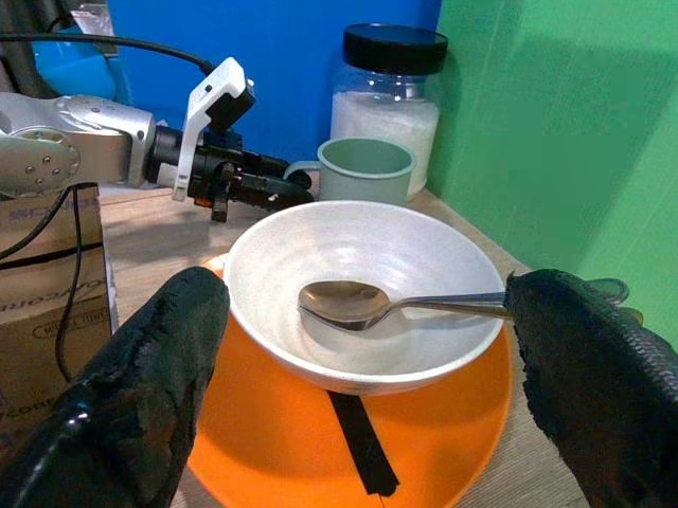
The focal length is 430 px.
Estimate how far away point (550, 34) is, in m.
0.33
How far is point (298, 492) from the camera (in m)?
0.21
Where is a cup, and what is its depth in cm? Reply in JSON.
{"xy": [379, 179], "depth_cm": 33.8}
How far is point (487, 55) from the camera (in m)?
0.39
